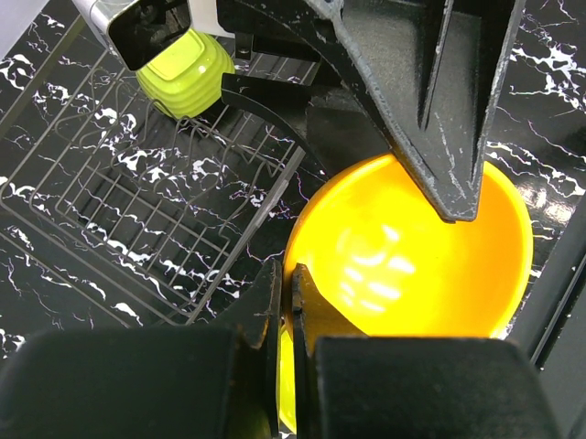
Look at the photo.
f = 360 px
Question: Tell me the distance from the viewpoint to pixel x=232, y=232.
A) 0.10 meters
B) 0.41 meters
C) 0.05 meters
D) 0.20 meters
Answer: B) 0.41 meters

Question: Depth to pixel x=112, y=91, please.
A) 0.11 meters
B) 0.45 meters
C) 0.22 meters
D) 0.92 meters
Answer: B) 0.45 meters

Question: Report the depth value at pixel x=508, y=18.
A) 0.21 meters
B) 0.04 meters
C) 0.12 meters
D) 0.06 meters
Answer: C) 0.12 meters

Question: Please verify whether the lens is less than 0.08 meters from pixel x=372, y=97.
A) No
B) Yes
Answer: A) No

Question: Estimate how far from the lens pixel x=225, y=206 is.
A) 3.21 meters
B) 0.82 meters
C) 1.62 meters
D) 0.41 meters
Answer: D) 0.41 meters

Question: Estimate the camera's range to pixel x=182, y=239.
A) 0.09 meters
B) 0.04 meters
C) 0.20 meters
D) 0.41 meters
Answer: D) 0.41 meters

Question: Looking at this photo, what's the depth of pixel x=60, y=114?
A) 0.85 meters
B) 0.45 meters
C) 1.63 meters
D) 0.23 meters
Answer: B) 0.45 meters

